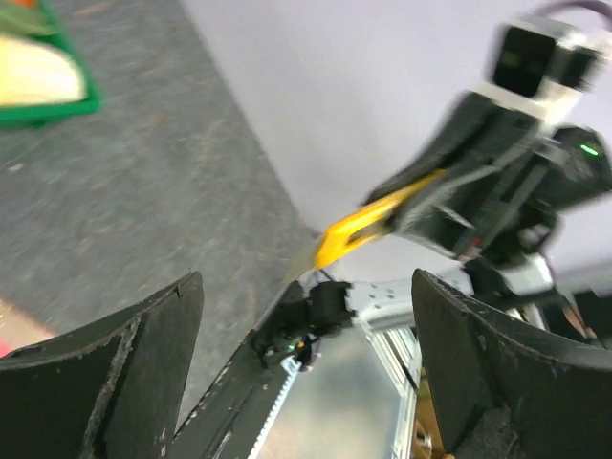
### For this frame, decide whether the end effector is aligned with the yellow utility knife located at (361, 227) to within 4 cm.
yes

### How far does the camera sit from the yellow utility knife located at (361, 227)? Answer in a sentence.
It's roughly 18.2 cm from the lens.

